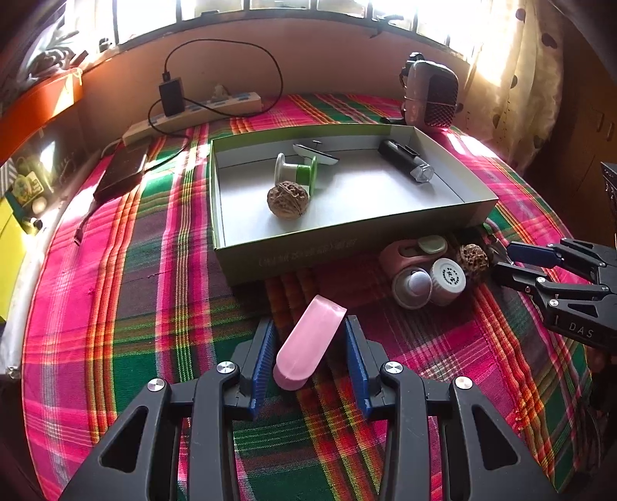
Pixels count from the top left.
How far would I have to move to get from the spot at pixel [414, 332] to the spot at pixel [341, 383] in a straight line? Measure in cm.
5
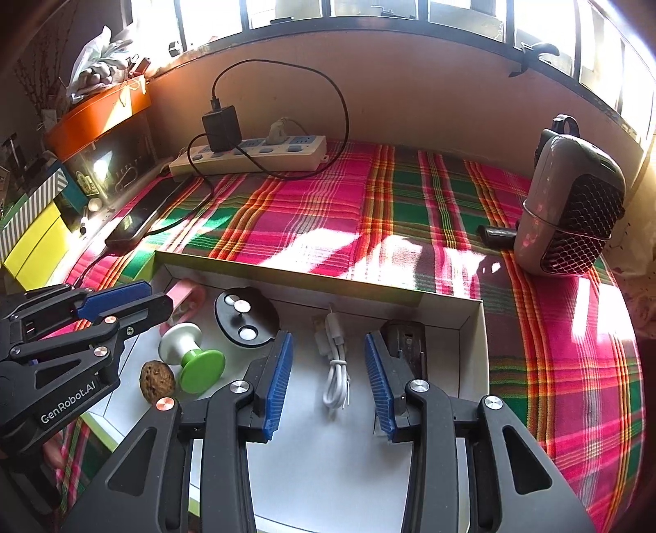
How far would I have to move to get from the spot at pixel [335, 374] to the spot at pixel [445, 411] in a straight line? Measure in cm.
8
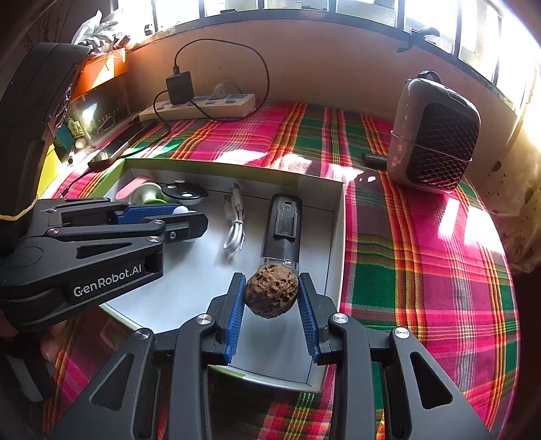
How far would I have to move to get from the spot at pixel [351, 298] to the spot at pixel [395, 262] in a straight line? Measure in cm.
5
